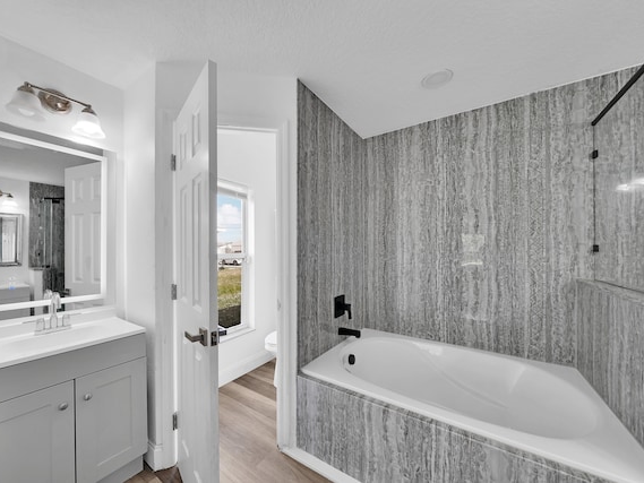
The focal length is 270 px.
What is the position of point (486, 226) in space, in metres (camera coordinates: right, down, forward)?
(1.20, -0.11, 2.08)

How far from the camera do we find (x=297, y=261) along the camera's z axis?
1.75 metres

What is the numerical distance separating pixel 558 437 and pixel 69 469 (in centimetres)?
252

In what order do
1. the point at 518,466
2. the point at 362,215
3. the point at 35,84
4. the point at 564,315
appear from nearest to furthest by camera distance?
the point at 518,466, the point at 35,84, the point at 564,315, the point at 362,215

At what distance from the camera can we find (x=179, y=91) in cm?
161

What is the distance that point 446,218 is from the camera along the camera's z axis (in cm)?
223

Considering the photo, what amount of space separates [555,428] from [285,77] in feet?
8.58

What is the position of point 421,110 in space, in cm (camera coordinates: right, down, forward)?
(75, -100, 213)

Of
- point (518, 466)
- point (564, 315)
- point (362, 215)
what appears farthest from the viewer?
point (362, 215)

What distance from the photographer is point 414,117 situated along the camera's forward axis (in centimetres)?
223

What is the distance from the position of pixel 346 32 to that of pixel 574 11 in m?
0.99

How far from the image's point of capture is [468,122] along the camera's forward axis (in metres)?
2.14

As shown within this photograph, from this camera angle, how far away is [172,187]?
158 centimetres

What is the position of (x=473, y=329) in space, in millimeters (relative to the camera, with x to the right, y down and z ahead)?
(1133, 664, 2126)

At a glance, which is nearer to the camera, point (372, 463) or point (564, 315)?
point (372, 463)

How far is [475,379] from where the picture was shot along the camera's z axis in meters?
1.98

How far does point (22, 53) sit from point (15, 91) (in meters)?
0.21

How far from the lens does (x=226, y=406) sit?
219 centimetres

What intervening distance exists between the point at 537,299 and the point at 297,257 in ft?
5.39

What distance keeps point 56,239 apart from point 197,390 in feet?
4.04

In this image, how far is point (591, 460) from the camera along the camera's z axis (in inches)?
42.3

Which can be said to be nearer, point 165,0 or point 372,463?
point 165,0

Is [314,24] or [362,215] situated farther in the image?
[362,215]
